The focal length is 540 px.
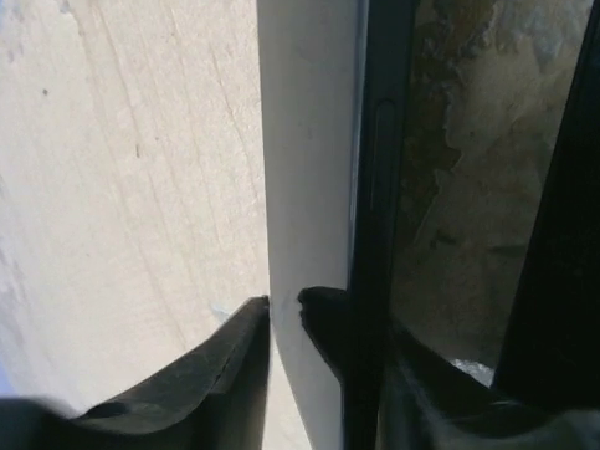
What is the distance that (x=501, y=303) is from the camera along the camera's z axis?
0.117 meters

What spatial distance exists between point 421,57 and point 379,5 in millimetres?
40

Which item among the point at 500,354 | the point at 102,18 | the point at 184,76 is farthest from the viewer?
the point at 102,18

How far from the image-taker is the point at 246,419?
10.5 centimetres

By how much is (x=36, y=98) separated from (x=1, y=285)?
0.344 meters

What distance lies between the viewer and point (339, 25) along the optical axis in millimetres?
82

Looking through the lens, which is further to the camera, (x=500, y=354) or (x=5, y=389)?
(x=5, y=389)

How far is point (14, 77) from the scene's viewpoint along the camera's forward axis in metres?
0.294

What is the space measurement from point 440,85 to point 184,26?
0.297 feet

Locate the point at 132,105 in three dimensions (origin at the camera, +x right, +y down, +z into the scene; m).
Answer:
(-0.063, -0.045, 0.207)

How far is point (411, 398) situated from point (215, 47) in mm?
118

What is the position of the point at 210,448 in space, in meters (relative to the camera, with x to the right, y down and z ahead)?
(-0.012, 0.031, 0.074)

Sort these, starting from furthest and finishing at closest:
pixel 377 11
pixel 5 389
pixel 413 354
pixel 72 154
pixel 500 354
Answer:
1. pixel 5 389
2. pixel 72 154
3. pixel 500 354
4. pixel 413 354
5. pixel 377 11

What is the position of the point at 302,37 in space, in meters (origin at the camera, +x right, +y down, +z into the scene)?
(0.001, -0.035, 0.103)

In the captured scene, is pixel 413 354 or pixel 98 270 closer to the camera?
pixel 413 354

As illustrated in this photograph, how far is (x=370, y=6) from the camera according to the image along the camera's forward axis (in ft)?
0.237

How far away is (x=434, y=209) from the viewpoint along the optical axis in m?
0.121

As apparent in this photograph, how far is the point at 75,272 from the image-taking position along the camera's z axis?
13.49 inches

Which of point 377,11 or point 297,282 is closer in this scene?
point 377,11

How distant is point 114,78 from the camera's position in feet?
0.689

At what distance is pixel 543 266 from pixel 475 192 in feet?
0.067

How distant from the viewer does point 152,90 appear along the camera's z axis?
0.192 meters
